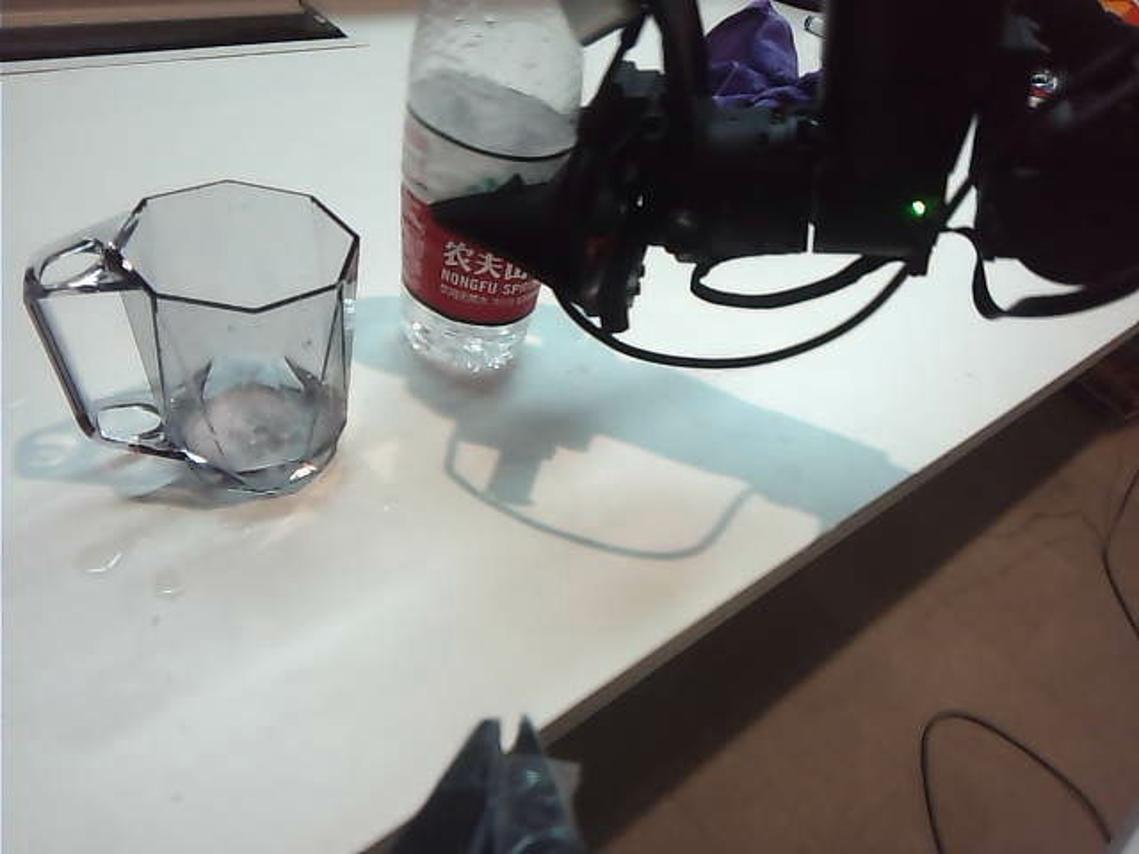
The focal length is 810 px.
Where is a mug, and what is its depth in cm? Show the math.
Pixel: (232, 274)
Edge pixels: (177, 458), (198, 187)
Apparent size = √((198 - 177)² + (458 - 187)²) = 272 px
True size ≈ 10.5 cm
Depth = focal length · true size / apparent size = 810 · 10.5 / 272 = 31.3 cm
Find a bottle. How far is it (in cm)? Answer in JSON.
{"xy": [495, 63], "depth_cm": 29.7}
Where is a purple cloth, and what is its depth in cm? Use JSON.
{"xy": [753, 63], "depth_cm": 77.5}
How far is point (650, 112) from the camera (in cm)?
31.0
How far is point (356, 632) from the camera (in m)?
0.30
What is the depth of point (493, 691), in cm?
29.7
